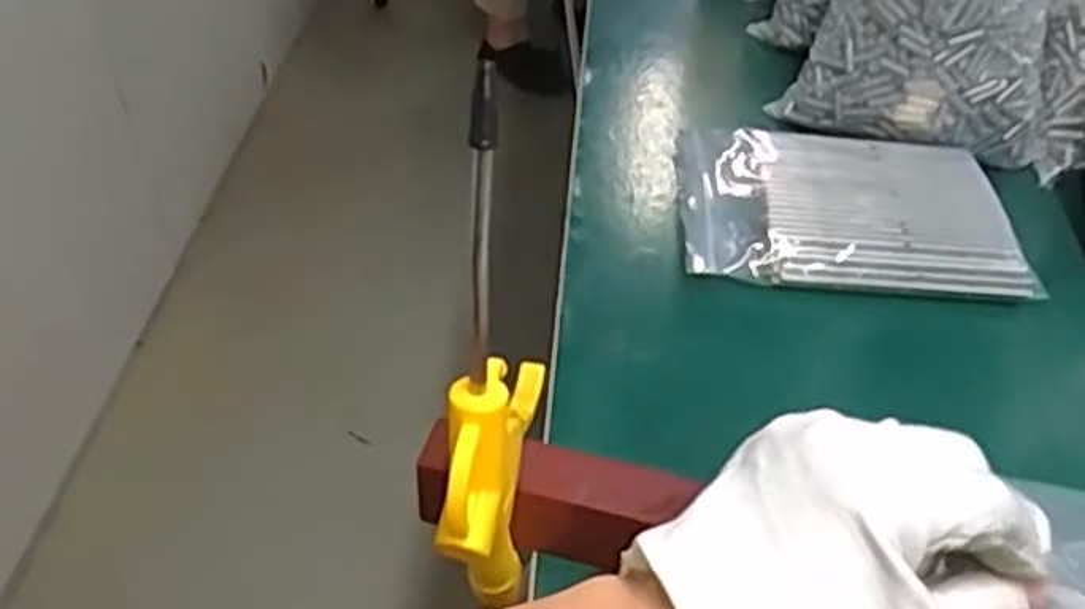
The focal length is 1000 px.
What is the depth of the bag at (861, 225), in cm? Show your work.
Endpoints: (678, 201), (1010, 222)
True size ≈ 19.6 cm
Size in the image = √((1010 - 678)² + (222 - 201)²) = 333 px
Distance = focal length × true size / size in the image = 1000 × 19.6 / 333 = 58.9 cm
